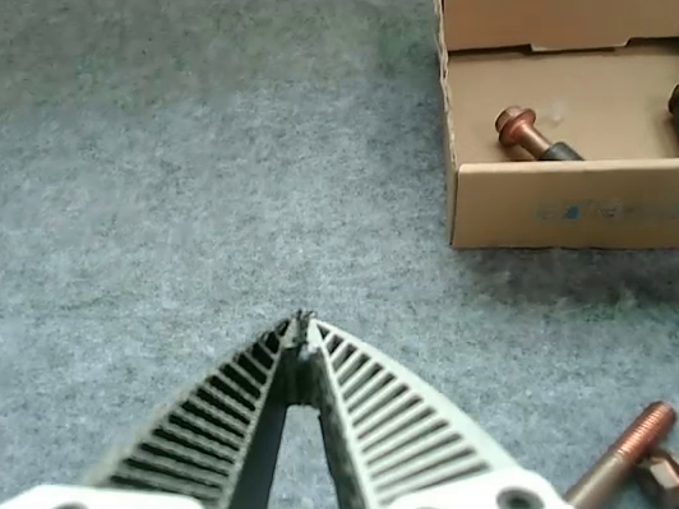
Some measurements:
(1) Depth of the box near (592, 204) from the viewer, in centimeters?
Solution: 22.4 cm or so.
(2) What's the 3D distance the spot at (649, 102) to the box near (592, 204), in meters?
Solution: Just about 0.104 m.
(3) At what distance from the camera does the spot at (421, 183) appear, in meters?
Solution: 0.281 m.
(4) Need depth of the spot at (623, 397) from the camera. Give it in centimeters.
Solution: Approximately 21.3 cm.
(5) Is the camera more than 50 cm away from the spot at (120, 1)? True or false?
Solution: False.
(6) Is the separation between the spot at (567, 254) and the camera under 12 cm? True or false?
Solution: False.
